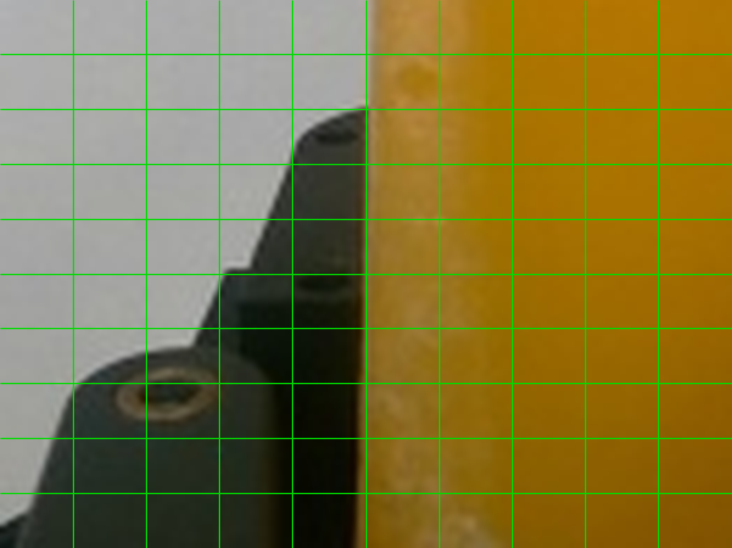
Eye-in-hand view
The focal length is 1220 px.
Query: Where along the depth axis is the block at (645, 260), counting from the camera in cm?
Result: 7.0 cm
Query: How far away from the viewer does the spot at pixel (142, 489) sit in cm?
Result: 7.1 cm
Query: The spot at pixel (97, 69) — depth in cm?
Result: 23.7 cm
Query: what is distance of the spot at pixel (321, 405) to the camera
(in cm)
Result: 8.5 cm
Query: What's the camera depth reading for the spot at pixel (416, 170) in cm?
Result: 7.4 cm
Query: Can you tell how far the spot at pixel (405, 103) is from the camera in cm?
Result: 7.5 cm
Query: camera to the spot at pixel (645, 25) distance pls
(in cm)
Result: 7.2 cm
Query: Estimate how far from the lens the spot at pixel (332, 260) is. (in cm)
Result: 9.0 cm
